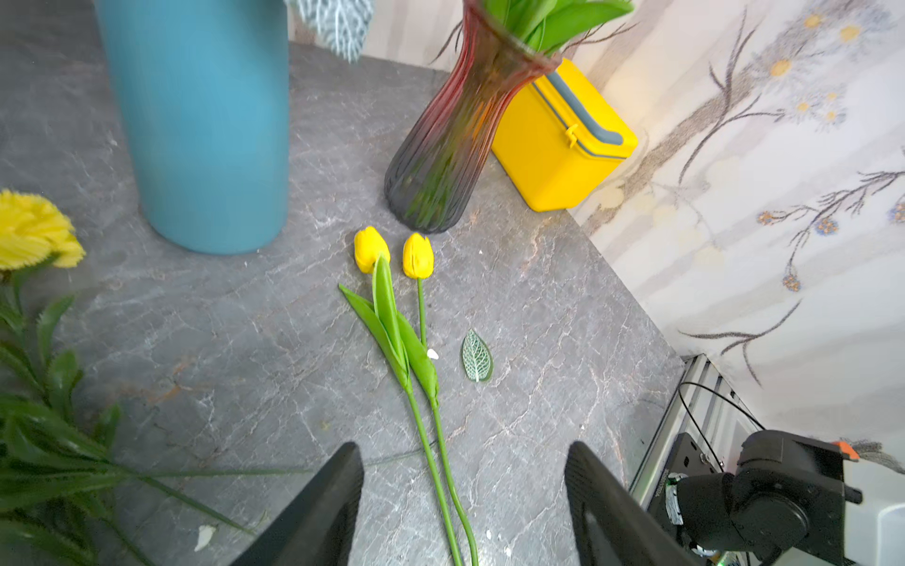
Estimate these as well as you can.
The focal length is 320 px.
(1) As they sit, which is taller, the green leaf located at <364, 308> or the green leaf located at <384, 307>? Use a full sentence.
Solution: The one that's taller is the green leaf located at <384, 307>.
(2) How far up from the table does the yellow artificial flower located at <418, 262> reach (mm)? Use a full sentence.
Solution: In this pose, the height of the yellow artificial flower located at <418, 262> is 34 mm.
